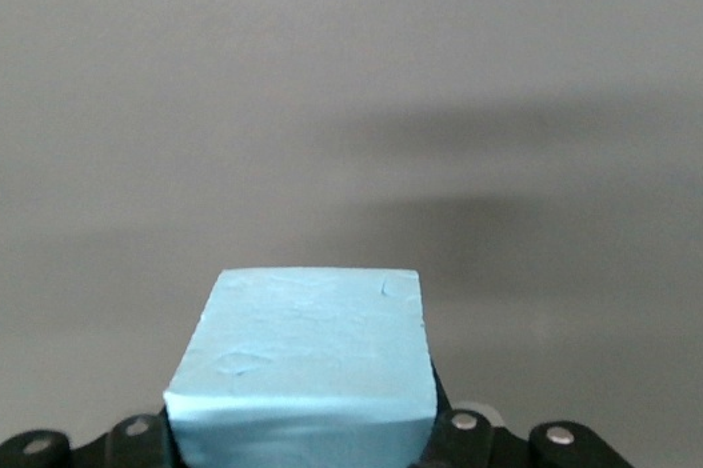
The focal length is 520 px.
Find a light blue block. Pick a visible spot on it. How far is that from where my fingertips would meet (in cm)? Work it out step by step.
Where the fingertips would meet: at (317, 398), depth ≈ 16.4 cm
Light blue block: at (302, 396), depth ≈ 11.0 cm
Ahead = object depth - fingertip depth = 11.0 - 16.4 = -5.4 cm
Right of the fingertips ≈ 0.0 cm
Down from the fingertips ≈ -2.1 cm
Total distance = √(ahead² + right² + down²) = √((-5.4)² + 0.0² + (-2.1)²) = 5.8 cm
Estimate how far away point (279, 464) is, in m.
0.115
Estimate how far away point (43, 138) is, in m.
0.357
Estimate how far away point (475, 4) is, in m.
0.321
